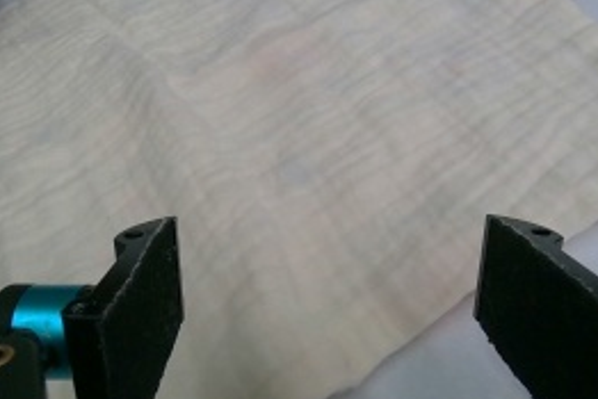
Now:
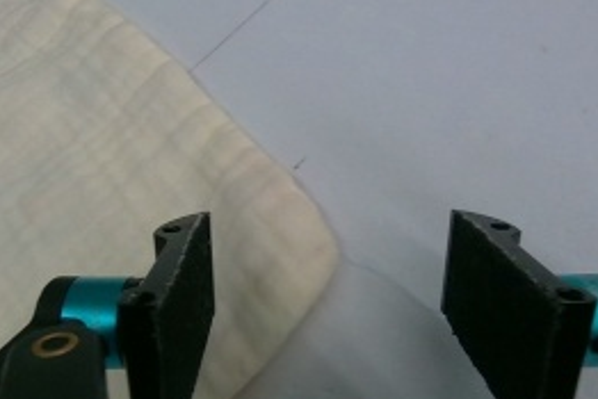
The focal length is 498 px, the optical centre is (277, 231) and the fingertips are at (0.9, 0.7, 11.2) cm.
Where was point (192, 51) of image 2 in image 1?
out of view
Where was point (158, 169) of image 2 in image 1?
[561, 59]
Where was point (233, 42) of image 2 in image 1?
out of view
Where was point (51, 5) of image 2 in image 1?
out of view
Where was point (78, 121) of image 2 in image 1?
[477, 23]
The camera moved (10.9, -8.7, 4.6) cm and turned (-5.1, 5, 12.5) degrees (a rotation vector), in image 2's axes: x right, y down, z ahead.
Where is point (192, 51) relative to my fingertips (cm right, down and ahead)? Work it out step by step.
Match in image 1: out of view, so can't triangulate
Estimated depth: about 16.5 cm
Right of the camera = (x - centre x) * depth / focal length = (192 - 277) * 16.5 / 498 = -2.8 cm
Down from the camera = (y - centre y) * depth / focal length = (51 - 231) * 16.5 / 498 = -6.0 cm
From the fingertips = (right, down, depth) - fingertips = (-2.8, -6.0, 16.5) - (0.9, 0.7, 11.2) = (-3.7, -6.7, 5.3) cm
Between the fingers? no
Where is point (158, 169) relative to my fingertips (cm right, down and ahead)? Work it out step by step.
Match in image 1: (561, 59)
Lens distortion: small
Without the rotation = (561, 59) rotated by (5.1, -5, -12.5) degrees = (468, -37)
Parallax in x = 468 - 158 = 310 px
Pixels from centre = 468 - 277 = 191 px
Depth = (focal length * move right - pixels from centre * move ahead) / parallax = (498 * 10.9 - 191 * 4.6) / 310 = (5428.2 - 878.6) / 310 = 4549.6 / 310 = 14.7 cm
Right of the camera = (x - centre x) * depth / focal length = (158 - 277) * 14.7 / 498 = -3.5 cm
Down from the camera = (y - centre y) * depth / focal length = (169 - 231) * 14.7 / 498 = -1.8 cm
From the fingertips = (right, down, depth) - fingertips = (-3.5, -1.8, 14.7) - (0.9, 0.7, 11.2) = (-4.4, -2.5, 3.5) cm
Between the fingers? no
